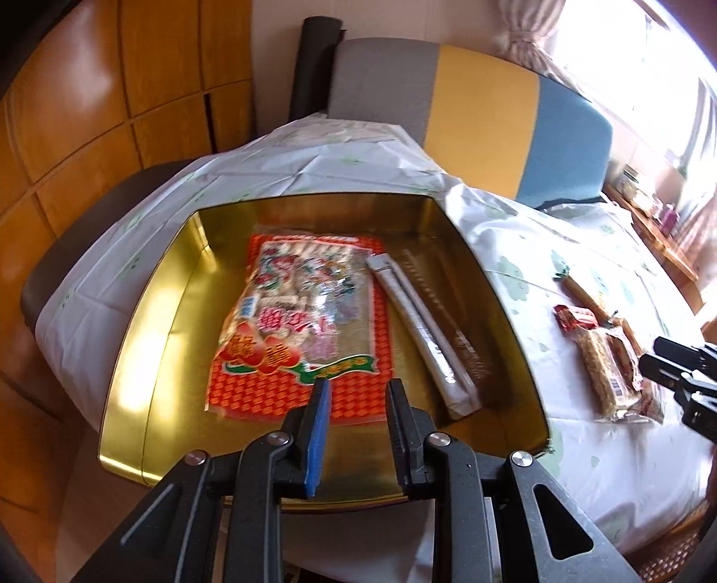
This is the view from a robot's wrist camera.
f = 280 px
Q: Kindly provide the distance between pixel [590, 267] and pixel [386, 120]. In cm, please.
A: Measured point to point, pixel [590, 267] and pixel [386, 120] are 81.7 centimetres apart.
Q: Okay, pixel [377, 179] versus pixel [386, 120]: which one's closer to the camera?
A: Looking at pixel [377, 179] and pixel [386, 120], what sits nearer the lens is pixel [377, 179].
Q: Please determine whether pixel [590, 267] is closer to the camera than pixel [231, 477].
A: no
Q: How far does the camera sit from pixel [159, 192]? In cm, please.
A: Pixel [159, 192] lies at roughly 41.1 centimetres from the camera.
Q: please estimate depth for pixel [375, 315]
In cm, please.
A: The image puts pixel [375, 315] at a depth of 22.6 centimetres.
Q: How much distance lies between pixel [159, 192] and pixel [377, 179], point to point? In cm, please.
A: Straight-line distance, pixel [159, 192] to pixel [377, 179]: 43.4 centimetres.
